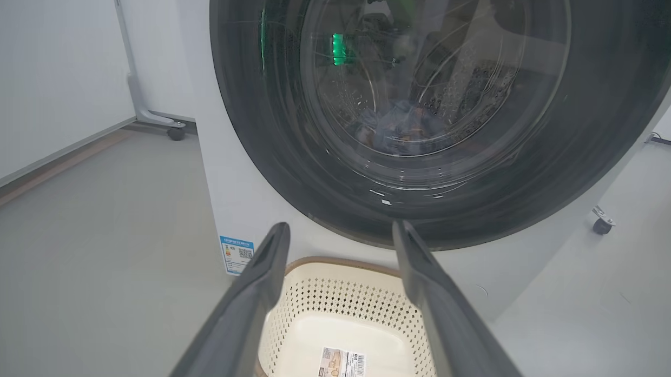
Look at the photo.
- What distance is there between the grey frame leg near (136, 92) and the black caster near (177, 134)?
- approx 21.0 cm
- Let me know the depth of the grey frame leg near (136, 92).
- I'd say 96.8 cm.
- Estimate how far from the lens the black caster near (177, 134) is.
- Somewhere near 102.8 cm.
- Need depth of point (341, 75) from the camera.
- The depth is 32.0 cm.
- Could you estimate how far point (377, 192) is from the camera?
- Estimated at 35.8 cm.
